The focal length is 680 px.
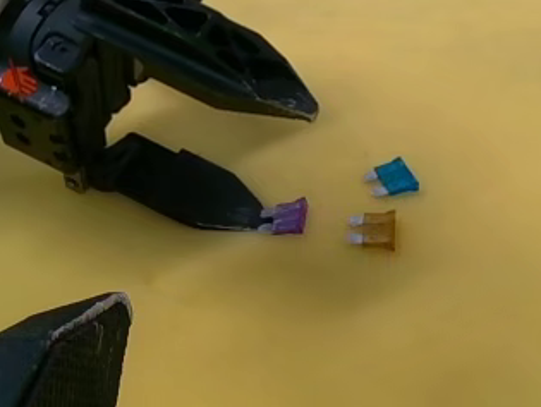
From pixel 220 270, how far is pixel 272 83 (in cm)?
7.3

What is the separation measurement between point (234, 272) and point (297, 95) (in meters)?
0.07

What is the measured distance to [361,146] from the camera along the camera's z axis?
304mm

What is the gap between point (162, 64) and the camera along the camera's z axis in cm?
21.8

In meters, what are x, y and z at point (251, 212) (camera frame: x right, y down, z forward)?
(-0.007, 0.004, 0.274)

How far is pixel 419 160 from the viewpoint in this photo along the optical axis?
0.29 m

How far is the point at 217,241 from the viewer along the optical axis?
264 mm

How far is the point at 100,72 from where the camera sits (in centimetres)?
23.9

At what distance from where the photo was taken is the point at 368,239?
258mm

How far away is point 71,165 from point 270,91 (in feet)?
0.28

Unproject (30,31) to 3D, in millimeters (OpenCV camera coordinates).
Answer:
(-80, -57, 230)

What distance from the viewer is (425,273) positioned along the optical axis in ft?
0.81

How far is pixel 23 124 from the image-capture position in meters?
0.24

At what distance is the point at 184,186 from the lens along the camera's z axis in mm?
280

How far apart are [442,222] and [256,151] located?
89mm

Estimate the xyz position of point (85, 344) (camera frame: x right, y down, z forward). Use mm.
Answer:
(-23, 17, 83)
